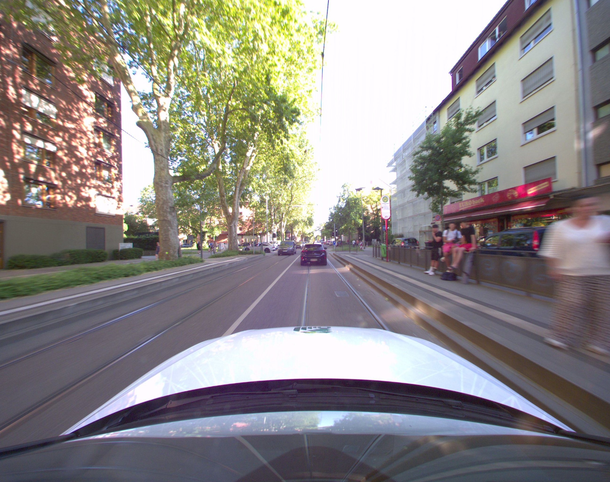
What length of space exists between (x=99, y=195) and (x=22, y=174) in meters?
5.48

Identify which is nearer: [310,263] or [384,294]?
[384,294]

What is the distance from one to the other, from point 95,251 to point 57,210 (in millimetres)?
3777

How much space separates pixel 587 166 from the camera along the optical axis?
11.4 m

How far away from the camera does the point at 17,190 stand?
48.8 feet

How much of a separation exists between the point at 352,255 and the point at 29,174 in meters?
23.5

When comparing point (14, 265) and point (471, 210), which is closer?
point (14, 265)

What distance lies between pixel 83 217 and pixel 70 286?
56.5 feet

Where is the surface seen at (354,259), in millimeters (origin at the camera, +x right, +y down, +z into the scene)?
(2840, 1236, 14447)

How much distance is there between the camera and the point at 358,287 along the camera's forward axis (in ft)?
24.3

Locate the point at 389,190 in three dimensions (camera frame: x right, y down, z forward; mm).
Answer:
(13031, -7859, 36867)

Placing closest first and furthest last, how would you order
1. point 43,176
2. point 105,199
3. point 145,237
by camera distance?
point 43,176
point 105,199
point 145,237

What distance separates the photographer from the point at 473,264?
21.1ft

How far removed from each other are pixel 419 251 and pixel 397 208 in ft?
85.0

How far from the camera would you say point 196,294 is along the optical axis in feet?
22.4

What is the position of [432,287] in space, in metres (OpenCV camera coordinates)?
(3.00, 1.16, 5.57)

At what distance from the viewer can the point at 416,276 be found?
728 centimetres

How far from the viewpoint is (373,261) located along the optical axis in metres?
12.8

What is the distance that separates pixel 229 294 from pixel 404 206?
96.2 feet

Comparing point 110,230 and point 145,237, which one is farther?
point 145,237

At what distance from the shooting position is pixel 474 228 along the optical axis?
6.53 m

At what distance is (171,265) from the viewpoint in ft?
39.9

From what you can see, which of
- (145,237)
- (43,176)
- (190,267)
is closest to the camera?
(190,267)
